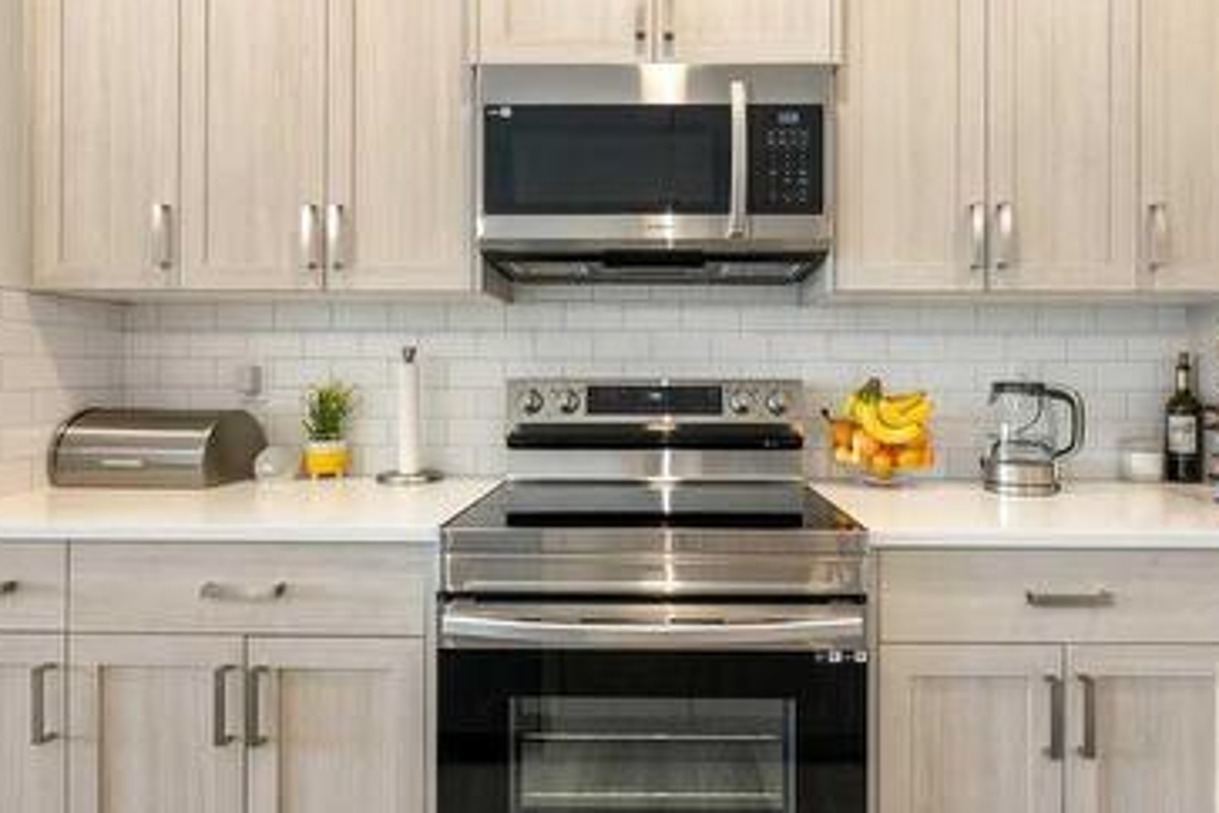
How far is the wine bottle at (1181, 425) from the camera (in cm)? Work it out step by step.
Edge pixels: (1183, 351), (1183, 483)
Actual size ≈ 31.2 cm
Size in the image = 483 - 351 = 132 px
Focal length ≈ 1050 px
Depth = focal length * actual size / size in the image = 1050 * 31.2 / 132 = 248.2 cm
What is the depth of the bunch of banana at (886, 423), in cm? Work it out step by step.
Edge pixels: (828, 428), (933, 428)
Actual size ≈ 23.6 cm
Size in the image = 933 - 828 = 105 px
Depth = focal length * actual size / size in the image = 1050 * 23.6 / 105 = 236.0 cm
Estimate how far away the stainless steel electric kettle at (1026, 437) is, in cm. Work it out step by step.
Edge pixels: (1032, 380), (1032, 497)
Actual size ≈ 26.1 cm
Size in the image = 497 - 380 = 117 px
Depth = focal length * actual size / size in the image = 1050 * 26.1 / 117 = 234.2 cm
